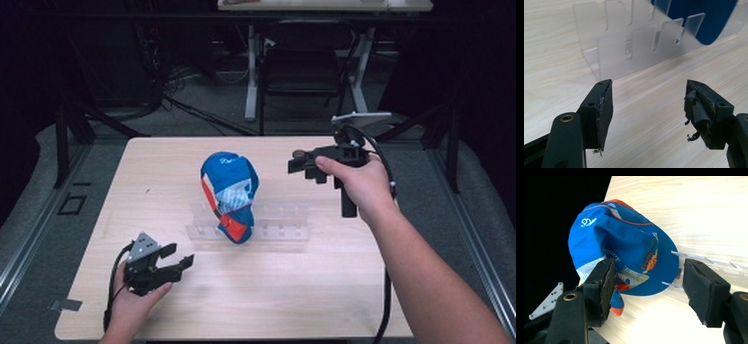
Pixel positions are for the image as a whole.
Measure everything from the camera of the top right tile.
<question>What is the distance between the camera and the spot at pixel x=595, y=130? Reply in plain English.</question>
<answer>Looking through the camera, the spot at pixel x=595, y=130 is about 7.3 cm away.</answer>
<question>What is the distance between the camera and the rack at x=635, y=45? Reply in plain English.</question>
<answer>Looking through the camera, the rack at x=635, y=45 is about 16.7 cm away.</answer>
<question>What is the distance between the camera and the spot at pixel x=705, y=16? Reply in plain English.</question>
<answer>Looking through the camera, the spot at pixel x=705, y=16 is about 18.8 cm away.</answer>
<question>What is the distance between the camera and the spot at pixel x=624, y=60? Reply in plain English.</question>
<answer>Looking through the camera, the spot at pixel x=624, y=60 is about 17.6 cm away.</answer>
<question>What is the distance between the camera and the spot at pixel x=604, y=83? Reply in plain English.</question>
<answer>Looking through the camera, the spot at pixel x=604, y=83 is about 9.8 cm away.</answer>
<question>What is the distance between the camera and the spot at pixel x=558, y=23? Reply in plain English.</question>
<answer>Looking through the camera, the spot at pixel x=558, y=23 is about 25.3 cm away.</answer>
